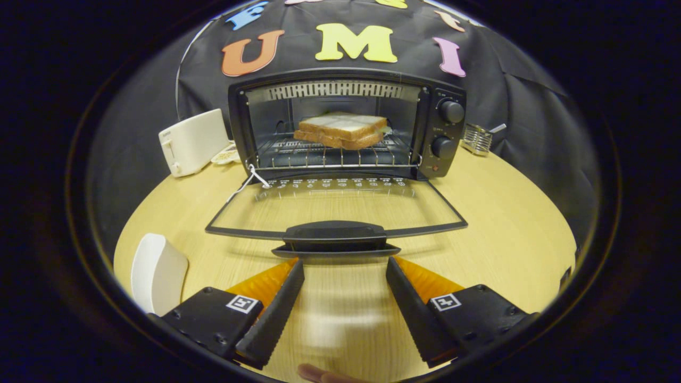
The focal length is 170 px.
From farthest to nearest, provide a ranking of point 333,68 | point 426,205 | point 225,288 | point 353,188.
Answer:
1. point 353,188
2. point 426,205
3. point 333,68
4. point 225,288

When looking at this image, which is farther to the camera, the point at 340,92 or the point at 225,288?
the point at 340,92

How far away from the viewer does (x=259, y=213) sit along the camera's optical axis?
0.748 feet

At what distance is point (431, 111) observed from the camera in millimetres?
195

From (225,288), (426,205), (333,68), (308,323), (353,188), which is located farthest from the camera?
(353,188)

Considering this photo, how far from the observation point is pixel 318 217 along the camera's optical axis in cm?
22.4

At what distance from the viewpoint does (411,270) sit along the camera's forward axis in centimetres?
11.8

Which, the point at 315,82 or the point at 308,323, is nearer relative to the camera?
the point at 308,323

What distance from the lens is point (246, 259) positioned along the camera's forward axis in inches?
6.41

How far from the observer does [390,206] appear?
0.24 meters

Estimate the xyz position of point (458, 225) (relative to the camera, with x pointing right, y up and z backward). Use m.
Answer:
(0.109, -0.029, -0.141)

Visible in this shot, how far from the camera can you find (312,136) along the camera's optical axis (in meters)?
0.25

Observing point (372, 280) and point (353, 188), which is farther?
point (353, 188)

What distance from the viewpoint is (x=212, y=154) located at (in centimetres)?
37.9

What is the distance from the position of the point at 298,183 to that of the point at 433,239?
23.3 centimetres

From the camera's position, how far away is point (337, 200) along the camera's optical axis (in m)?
0.25

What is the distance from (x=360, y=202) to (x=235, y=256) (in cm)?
18.8

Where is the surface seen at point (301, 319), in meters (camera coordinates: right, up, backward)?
(-0.036, -0.116, -0.107)

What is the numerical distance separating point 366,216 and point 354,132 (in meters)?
0.13

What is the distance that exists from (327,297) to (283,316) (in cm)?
5.5

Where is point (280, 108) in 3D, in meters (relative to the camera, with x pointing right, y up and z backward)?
(-0.147, 0.232, -0.324)

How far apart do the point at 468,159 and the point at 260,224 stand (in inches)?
21.37

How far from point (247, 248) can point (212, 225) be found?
5.6cm
